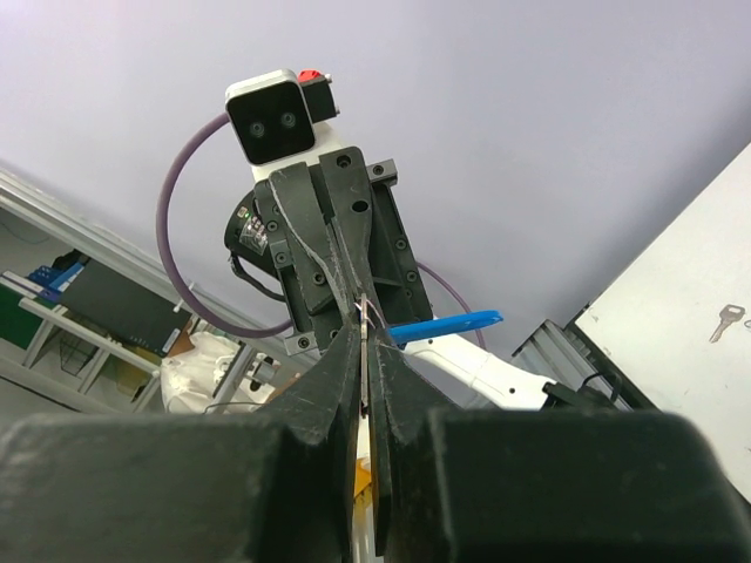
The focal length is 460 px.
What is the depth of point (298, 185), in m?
0.233
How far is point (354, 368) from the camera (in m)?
0.108
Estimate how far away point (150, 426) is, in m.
0.034
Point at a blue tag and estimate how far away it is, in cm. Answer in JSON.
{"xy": [447, 327], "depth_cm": 16.1}
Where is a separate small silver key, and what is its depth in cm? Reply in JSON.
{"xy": [728, 320], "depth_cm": 54.9}
